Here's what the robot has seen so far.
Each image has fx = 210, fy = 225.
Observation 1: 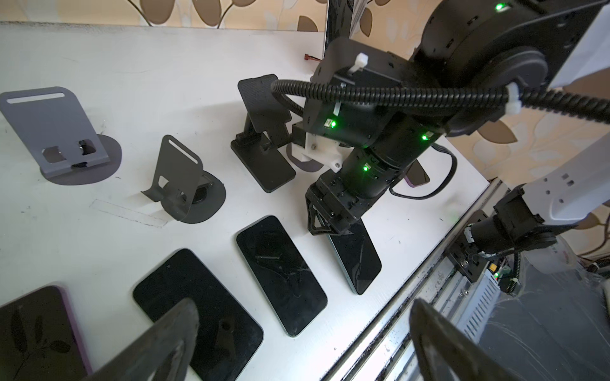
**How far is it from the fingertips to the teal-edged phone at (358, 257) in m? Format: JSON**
{"value_m": 0.254}

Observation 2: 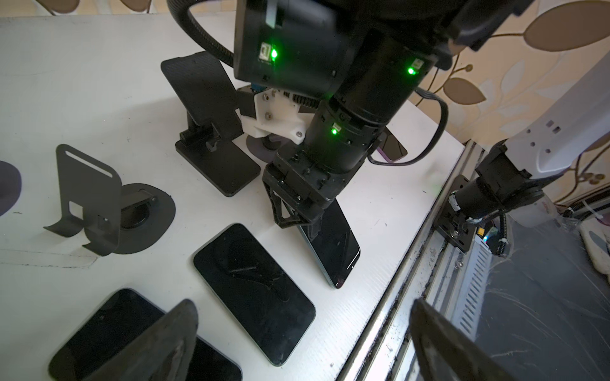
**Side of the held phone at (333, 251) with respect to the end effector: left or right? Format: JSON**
{"value": "right"}

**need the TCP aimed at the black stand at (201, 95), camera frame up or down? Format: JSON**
{"value": "up"}

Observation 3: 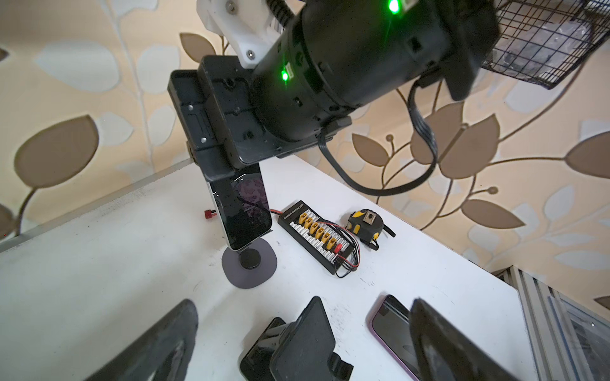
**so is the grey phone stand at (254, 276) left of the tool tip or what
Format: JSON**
{"value": true}

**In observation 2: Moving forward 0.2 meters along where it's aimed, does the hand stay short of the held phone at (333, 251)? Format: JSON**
{"value": false}

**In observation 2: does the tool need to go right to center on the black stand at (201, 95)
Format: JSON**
{"value": false}

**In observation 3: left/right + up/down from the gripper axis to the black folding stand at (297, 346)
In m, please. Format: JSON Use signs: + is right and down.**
{"right_m": -0.005, "down_m": 0.104}

